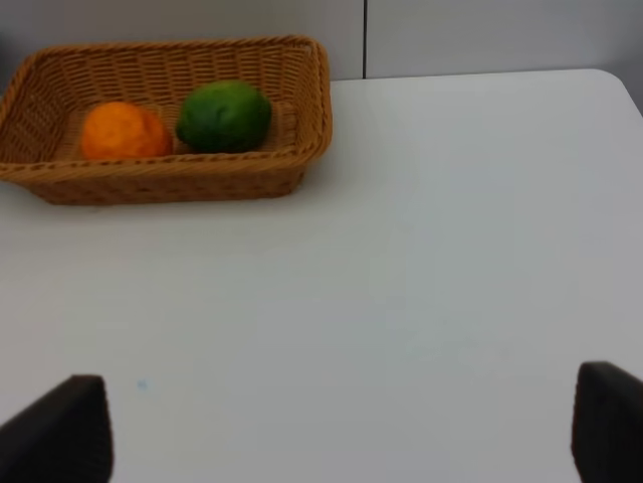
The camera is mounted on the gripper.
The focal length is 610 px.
The image puts the tan basket at a depth of 20 in.
The estimated depth of the mandarin from the camera is 20 in.
To grasp the mandarin, the gripper must open about 3 in.
